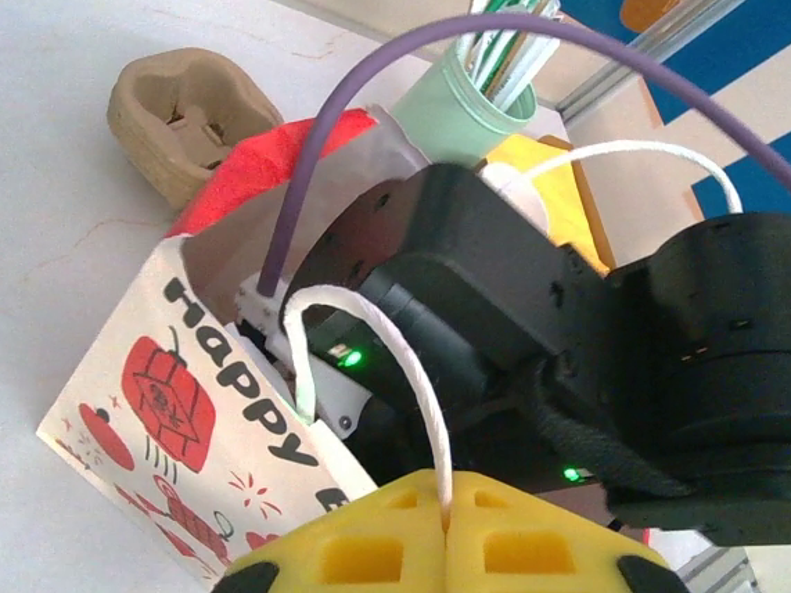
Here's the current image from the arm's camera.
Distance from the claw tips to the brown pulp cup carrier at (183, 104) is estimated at 16.4 in.
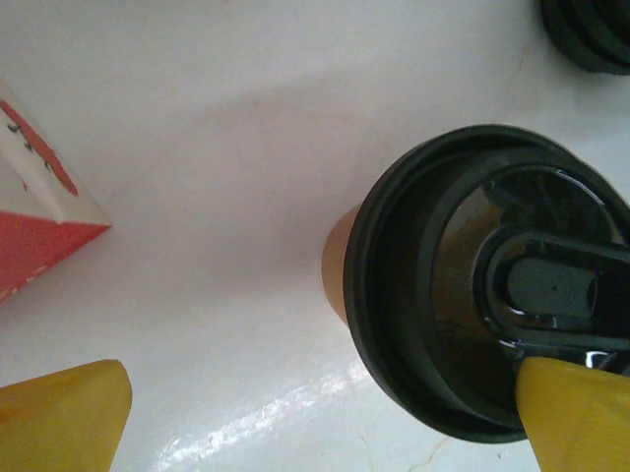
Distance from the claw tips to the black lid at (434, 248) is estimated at 1.6 in.
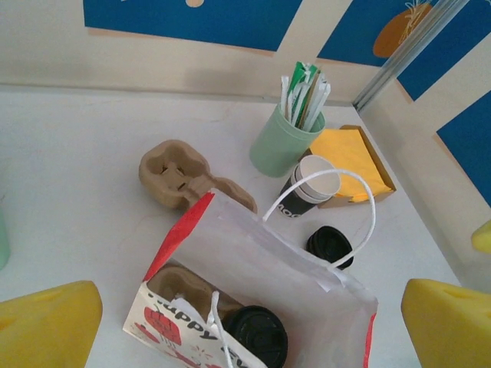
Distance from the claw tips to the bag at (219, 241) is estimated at 11.2 in.
